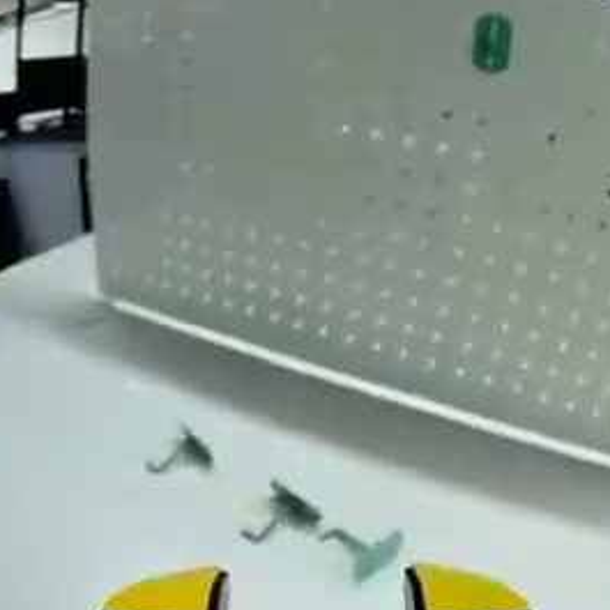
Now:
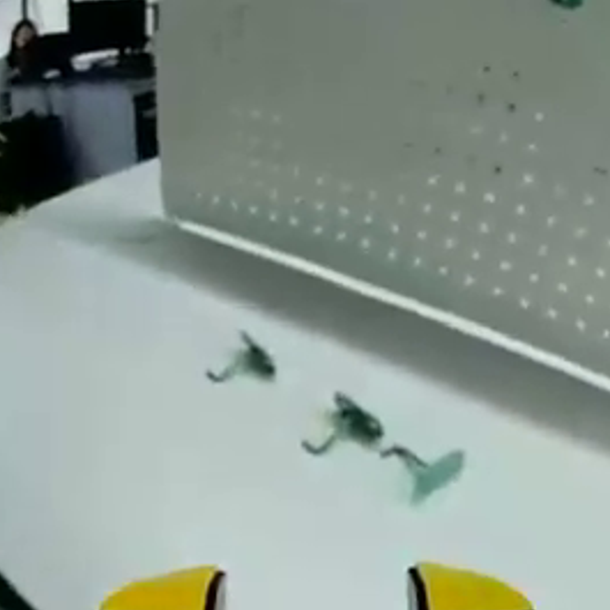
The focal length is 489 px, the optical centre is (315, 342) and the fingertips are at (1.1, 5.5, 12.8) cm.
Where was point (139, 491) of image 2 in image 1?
[83, 585]
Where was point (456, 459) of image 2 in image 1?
[397, 539]
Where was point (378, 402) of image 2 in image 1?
[315, 487]
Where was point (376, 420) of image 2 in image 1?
[314, 505]
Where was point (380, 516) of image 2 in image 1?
[323, 599]
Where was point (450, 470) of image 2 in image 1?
[390, 551]
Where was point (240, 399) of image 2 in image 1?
[179, 489]
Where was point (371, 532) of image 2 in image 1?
out of view
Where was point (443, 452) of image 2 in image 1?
[382, 533]
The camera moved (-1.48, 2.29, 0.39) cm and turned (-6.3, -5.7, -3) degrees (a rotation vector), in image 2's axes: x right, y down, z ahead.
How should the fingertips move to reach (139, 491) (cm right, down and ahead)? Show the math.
Same point in image 1: (83, 585)
Lens distortion: too large to triangulate
Estimated depth ≈ 27.3 cm
Right of the camera ≈ -10.6 cm
Down from the camera ≈ 9.0 cm
Offset = (right, down, depth) - fingertips = (-10.6, 9.0, 27.3) - (1.1, 5.5, 12.8) = (-11.7, 3.5, 14.5) cm
Between the fingers? no
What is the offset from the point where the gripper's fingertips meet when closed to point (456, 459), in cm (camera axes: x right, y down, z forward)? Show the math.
Same point in image 1: (397, 539)
Lens distortion: too large to triangulate
Estimated depth ≈ 29.1 cm
Right of the camera ≈ 8.9 cm
Down from the camera ≈ 7.3 cm
Offset = (right, down, depth) - fingertips = (8.9, 7.3, 29.1) - (1.1, 5.5, 12.8) = (7.8, 1.8, 16.3) cm
Between the fingers? no
